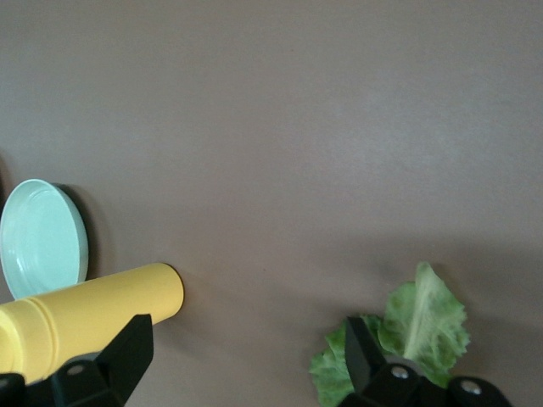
Which lies at a shorter distance from the camera: the spot at pixel x=172, y=25 or the spot at pixel x=97, y=147?
Answer:
the spot at pixel x=172, y=25
what depth is the spot at pixel x=39, y=178 at
Answer:
49.4 centimetres
How much greater is the camera distance to the spot at pixel x=8, y=116 than to the spot at pixel x=459, y=365?
Answer:
28.5 centimetres
Am I right that the spot at pixel x=516, y=284 is closer to the camera than the spot at pixel x=301, y=14, or not? Yes or no?
Answer:
yes
Please give distance of the spot at pixel x=8, y=116 from the spot at pixel x=516, y=284.
Answer:
70.1 centimetres
So how far is the spot at pixel x=172, y=25 from the spot at pixel x=97, y=147?
Answer:
18.4 centimetres
